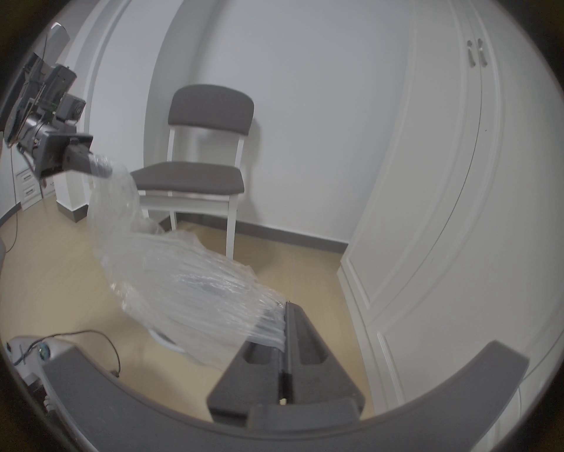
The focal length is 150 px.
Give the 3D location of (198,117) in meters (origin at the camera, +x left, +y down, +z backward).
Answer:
(0.365, -0.482, -0.523)

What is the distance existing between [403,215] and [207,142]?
0.975 m

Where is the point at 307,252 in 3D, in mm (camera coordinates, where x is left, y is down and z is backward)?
(-172, 163, -983)

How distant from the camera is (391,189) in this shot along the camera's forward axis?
0.492 metres

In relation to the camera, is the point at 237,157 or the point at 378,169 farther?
the point at 378,169

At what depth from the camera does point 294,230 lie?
979mm

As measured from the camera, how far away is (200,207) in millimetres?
404

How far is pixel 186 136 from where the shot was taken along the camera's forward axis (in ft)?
2.305

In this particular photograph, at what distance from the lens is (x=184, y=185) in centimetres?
34.3

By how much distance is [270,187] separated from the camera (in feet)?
2.787

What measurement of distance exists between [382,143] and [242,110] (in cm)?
75.8

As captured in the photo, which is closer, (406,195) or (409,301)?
(409,301)

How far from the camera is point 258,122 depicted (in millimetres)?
686

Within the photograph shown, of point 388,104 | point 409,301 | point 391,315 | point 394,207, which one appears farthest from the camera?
point 388,104

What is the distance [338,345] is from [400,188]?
623 mm

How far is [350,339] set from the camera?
0.492 metres

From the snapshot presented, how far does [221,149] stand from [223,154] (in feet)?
0.099

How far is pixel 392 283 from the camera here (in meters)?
0.407

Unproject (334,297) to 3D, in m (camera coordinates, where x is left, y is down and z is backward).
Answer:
(-0.262, 0.345, -0.687)

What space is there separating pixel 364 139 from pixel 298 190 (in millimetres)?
479

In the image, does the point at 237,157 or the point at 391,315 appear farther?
the point at 237,157

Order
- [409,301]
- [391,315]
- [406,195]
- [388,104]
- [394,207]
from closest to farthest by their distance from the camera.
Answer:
[409,301], [391,315], [406,195], [394,207], [388,104]

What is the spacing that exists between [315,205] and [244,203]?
0.428 meters
